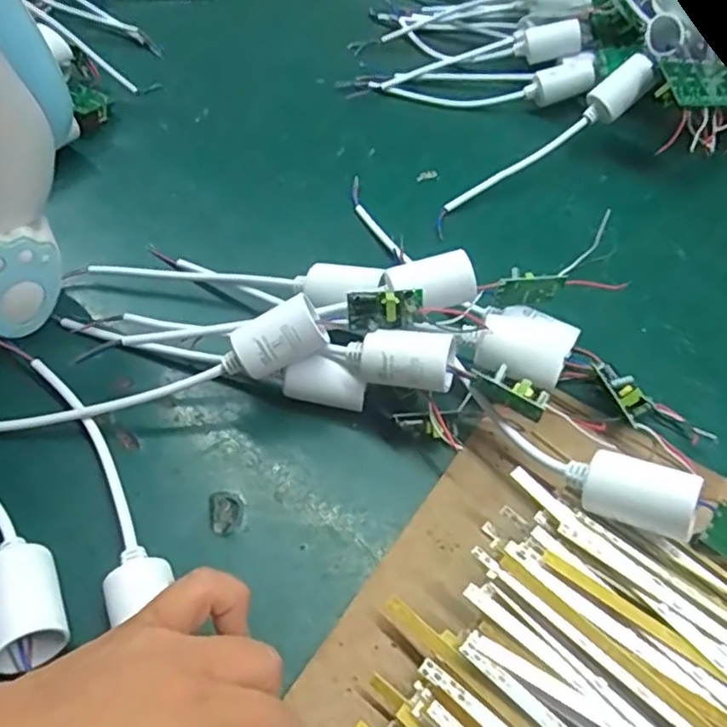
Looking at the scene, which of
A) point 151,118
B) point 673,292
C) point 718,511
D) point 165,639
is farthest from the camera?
point 151,118

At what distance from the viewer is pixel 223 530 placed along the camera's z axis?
0.990 ft

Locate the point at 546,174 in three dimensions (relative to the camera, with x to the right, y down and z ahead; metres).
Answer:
(0.133, -0.138, 0.469)

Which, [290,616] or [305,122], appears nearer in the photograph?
[290,616]

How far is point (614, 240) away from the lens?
1.437 ft

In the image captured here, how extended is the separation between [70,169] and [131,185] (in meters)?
0.053

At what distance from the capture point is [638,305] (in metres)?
0.399

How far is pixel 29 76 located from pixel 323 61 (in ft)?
1.063

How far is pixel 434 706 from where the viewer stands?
0.779ft

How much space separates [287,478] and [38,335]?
172 mm

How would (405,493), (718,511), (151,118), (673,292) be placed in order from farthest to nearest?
(151,118)
(673,292)
(405,493)
(718,511)

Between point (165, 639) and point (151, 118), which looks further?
point (151, 118)

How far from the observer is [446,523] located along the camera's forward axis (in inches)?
12.02

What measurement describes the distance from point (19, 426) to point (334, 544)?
170 mm

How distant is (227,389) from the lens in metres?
0.359

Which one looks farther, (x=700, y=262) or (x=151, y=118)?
(x=151, y=118)

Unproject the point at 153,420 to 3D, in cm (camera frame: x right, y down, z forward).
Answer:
(-11.0, 3.0, 33.7)

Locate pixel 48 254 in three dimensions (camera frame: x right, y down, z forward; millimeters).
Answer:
(-172, -59, 349)

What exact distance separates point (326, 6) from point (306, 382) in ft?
1.569

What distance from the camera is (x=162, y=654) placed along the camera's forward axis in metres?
0.214

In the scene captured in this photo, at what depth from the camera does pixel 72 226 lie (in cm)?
43.4

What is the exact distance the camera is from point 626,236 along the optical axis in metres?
0.442

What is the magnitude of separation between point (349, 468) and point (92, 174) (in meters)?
0.306
